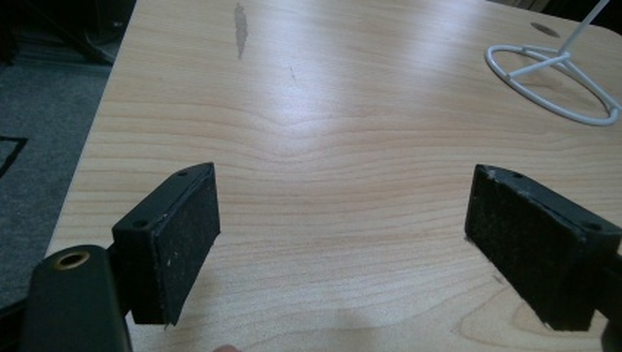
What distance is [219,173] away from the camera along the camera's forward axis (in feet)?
0.483

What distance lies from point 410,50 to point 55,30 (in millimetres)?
1423

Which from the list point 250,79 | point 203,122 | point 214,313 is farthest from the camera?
point 250,79

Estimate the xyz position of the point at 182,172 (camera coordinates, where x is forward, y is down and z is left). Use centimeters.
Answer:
(8.9, -0.1, 3.6)

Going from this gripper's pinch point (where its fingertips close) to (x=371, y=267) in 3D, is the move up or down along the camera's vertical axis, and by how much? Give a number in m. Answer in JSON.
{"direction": "down", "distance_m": 0.037}

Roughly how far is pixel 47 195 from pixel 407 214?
40.46 inches

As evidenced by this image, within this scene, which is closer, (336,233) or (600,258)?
(600,258)

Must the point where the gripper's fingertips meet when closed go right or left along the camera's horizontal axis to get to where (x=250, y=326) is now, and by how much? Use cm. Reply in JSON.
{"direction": "left", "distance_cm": 3.1}

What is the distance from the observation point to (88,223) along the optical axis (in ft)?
0.383

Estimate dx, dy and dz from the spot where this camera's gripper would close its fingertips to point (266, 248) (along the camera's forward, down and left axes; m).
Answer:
(0.017, 0.027, 0.028)

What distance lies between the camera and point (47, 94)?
1081 mm

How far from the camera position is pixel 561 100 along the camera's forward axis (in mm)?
309

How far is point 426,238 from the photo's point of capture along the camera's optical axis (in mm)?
152

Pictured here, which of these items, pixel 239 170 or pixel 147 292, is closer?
pixel 147 292

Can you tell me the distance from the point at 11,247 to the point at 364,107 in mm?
946

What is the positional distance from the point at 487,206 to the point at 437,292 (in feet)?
0.193

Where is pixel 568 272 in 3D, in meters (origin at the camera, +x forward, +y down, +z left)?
(0.067, 0.020, -0.054)

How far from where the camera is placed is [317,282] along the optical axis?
124 millimetres

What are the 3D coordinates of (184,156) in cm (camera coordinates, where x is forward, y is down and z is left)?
(14.8, -0.9, 5.9)

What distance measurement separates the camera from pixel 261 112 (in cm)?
18.3

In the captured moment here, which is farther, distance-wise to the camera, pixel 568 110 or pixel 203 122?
pixel 568 110

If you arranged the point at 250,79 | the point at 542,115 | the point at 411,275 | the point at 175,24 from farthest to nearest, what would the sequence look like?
the point at 542,115 → the point at 175,24 → the point at 250,79 → the point at 411,275

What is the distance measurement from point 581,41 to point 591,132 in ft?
1.047

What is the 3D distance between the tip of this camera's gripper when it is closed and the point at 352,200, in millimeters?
47

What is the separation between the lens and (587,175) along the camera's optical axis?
0.227 meters

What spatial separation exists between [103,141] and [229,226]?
7.1 centimetres

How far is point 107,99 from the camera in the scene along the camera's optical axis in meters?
0.160
